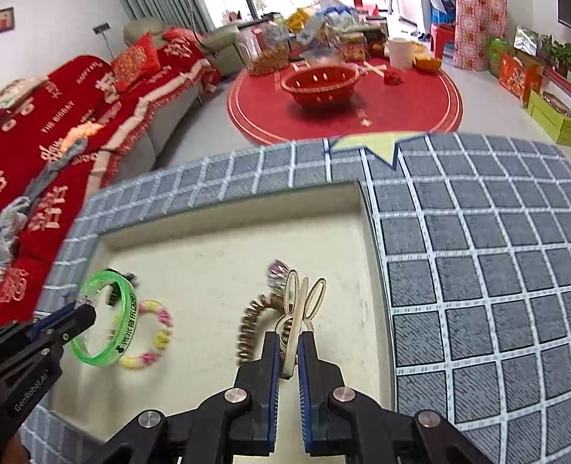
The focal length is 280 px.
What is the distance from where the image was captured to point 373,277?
0.605 ft

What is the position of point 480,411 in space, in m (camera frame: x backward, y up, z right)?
(-0.116, -0.107, 0.125)

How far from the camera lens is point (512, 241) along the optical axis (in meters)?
0.18

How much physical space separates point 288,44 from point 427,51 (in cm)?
51.4

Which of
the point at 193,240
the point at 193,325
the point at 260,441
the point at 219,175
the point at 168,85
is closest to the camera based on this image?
the point at 260,441

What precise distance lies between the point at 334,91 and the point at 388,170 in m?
0.36

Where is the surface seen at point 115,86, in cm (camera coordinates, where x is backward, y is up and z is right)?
(-157.0, 112.4, -122.7)

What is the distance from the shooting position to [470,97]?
1315 millimetres

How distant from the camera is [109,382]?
0.618 feet

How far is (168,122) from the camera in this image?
143.7 centimetres

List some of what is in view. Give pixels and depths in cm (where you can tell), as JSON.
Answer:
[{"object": "grey checked cloth", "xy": [498, 278], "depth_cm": 16.7}, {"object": "green bangle", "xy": [121, 324]}, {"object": "brown bracelet", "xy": [251, 324]}, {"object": "beige hair clip", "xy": [298, 306], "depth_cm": 13.8}]

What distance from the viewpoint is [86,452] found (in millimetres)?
148

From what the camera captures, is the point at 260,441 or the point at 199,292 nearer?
the point at 260,441

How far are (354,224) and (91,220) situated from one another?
392 mm

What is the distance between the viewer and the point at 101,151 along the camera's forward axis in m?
0.94

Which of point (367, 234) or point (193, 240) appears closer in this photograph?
point (367, 234)

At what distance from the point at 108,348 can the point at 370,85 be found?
76.7 cm

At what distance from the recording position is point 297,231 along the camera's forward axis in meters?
0.24
